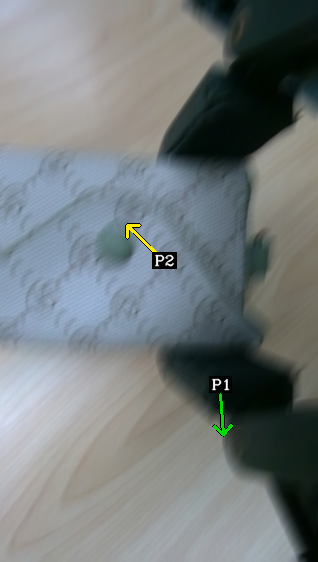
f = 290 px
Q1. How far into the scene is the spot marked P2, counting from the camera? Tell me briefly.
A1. The depth is 8.1 cm.

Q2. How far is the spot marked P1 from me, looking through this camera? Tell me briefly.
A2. It's 14.3 cm away.

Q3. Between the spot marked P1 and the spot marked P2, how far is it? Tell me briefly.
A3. ~11.7 cm

